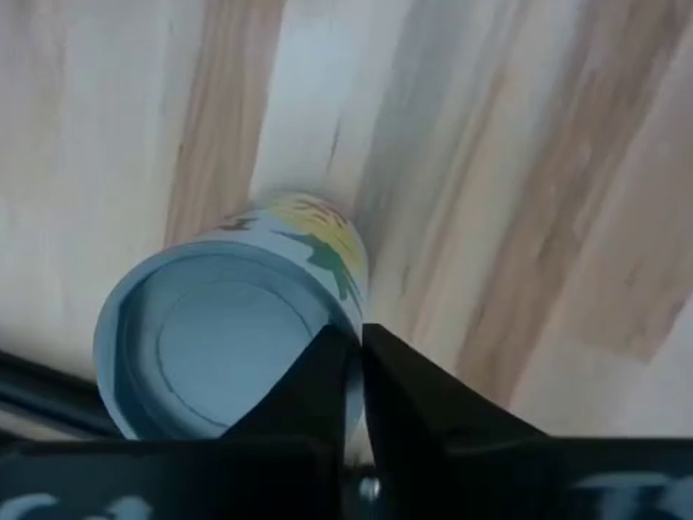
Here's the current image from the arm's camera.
Input: How far back from the lens is the spot at x=6, y=299 (mm)?
Output: 224
Input: Is the spot at x=314, y=237 further back in the scene than the spot at x=217, y=247?
Output: yes
Input: In this picture, how far from the camera is the spot at x=469, y=426 (mm)?
Output: 62
Input: distance from the spot at x=480, y=425 to the spot at x=217, y=247 (mm)?
Output: 66
Input: Say whether the spot at x=653, y=38 is located less than 96 millimeters from the camera that shot this.
Output: no
Input: Give me the difference in range between the spot at x=641, y=279 and the spot at x=480, y=425, the first being farther. (in mm)
Output: 123
